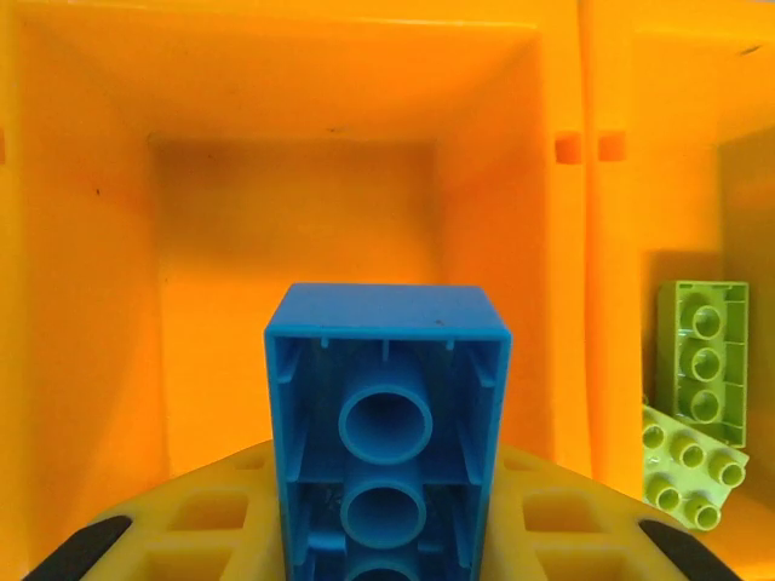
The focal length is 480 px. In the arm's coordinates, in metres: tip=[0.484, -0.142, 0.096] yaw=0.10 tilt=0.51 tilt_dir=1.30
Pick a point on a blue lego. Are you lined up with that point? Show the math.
Blue lego: at (385, 412)
Going straight down, the gripper lands at: (383, 468)
Gap right in the picture ≈ -0.004 m
Gap up in the picture ≈ 0.016 m
Picture right, in the arm's axes = (cos(yaw), sin(yaw)) = (cos(0.10), sin(0.10)) = (0.995, 0.100)
Picture up, in the arm's axes = (-sin(yaw), cos(yaw)) = (-0.100, 0.995)
Move = gap right × picture right + gap up × picture up = -0.004 × (0.995, 0.100) + 0.016 × (-0.100, 0.995) = (-0.006, 0.016) m
Goal = tip + move = (0.484, -0.142) + (-0.006, 0.016) = (0.478, -0.126) m
Distance to move = √((-0.006)² + 0.016²) = 0.017 m
Lined up (within 0.02 m)? 0.017 < 0.02, so yes
